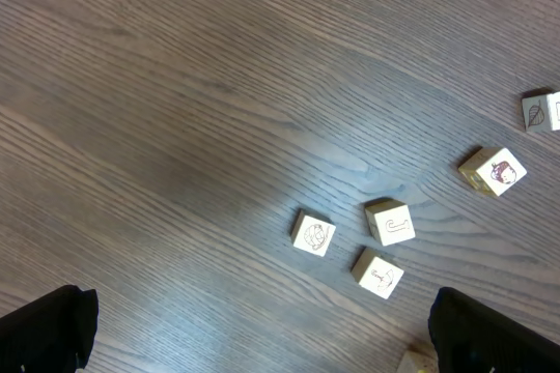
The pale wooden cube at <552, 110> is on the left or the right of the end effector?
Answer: Right.
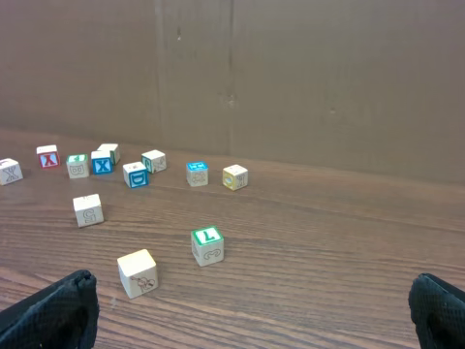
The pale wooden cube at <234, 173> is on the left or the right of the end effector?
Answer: Left.
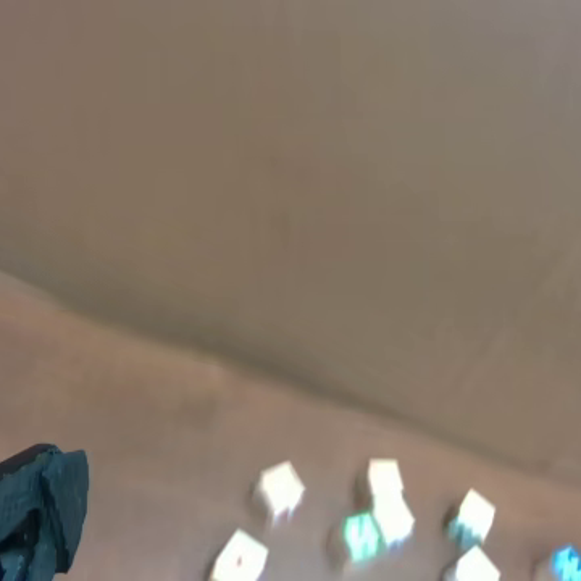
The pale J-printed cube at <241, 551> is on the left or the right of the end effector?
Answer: Left.
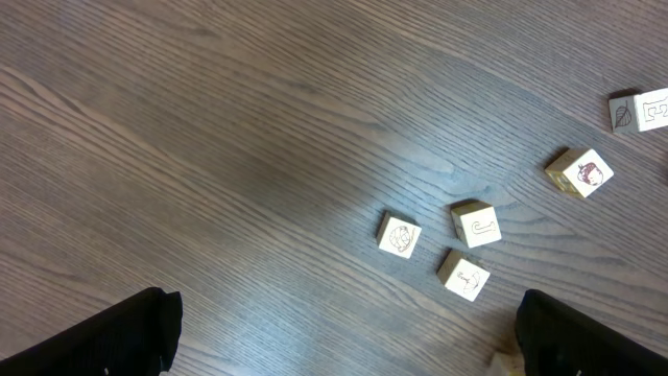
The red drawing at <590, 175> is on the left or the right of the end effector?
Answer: Right.
